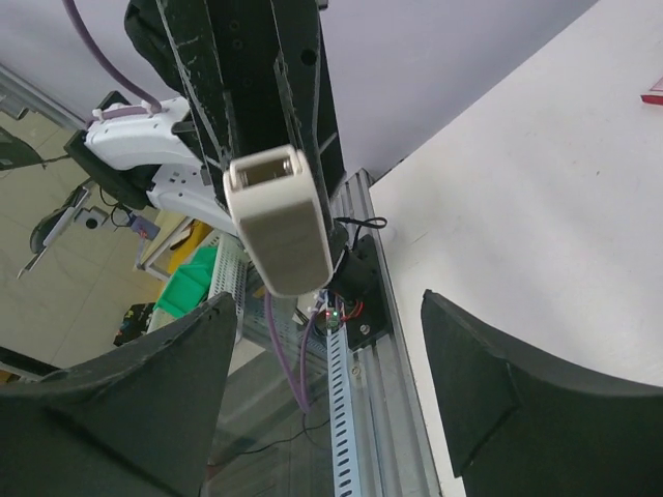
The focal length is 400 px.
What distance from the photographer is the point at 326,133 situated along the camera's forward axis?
0.203 metres

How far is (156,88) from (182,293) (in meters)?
0.432

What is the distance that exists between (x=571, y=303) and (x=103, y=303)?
9.415ft

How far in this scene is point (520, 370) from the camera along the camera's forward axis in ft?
0.255

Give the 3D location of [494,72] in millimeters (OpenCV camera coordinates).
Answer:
(291, -322, 721)

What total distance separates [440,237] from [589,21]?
0.378m

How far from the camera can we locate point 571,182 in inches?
17.25

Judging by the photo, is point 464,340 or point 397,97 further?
point 397,97

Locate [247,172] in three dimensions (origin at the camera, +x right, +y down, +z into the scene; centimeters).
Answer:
(-2.8, -2.6, 13.2)

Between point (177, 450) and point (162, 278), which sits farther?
point (162, 278)

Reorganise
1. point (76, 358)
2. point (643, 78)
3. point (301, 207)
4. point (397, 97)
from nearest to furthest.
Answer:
1. point (301, 207)
2. point (643, 78)
3. point (397, 97)
4. point (76, 358)

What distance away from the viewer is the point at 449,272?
19.56 inches

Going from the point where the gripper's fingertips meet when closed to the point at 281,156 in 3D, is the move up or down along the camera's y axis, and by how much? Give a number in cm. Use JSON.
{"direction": "up", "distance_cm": 4.9}

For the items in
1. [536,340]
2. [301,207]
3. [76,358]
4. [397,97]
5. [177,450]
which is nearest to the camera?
[177,450]

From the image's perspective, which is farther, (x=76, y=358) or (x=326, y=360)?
(x=76, y=358)

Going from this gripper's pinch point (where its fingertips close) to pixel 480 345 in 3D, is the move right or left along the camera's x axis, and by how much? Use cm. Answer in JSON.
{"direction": "right", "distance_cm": 3.6}

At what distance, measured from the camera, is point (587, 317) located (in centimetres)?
34.9

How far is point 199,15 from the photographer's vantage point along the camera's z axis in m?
0.178

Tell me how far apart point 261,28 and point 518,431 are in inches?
7.79

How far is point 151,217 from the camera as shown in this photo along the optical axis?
241.6cm

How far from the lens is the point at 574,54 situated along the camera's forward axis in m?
0.549

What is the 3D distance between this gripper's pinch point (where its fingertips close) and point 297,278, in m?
0.018

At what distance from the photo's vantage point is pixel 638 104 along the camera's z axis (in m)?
0.432

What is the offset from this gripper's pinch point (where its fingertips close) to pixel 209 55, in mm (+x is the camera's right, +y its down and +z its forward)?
(-53, -105, 29)

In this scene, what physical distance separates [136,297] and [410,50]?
2.732 m

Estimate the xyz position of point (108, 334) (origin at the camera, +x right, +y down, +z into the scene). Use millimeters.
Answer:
(-1435, 534, 2553)

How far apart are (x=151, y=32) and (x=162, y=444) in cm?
25.8
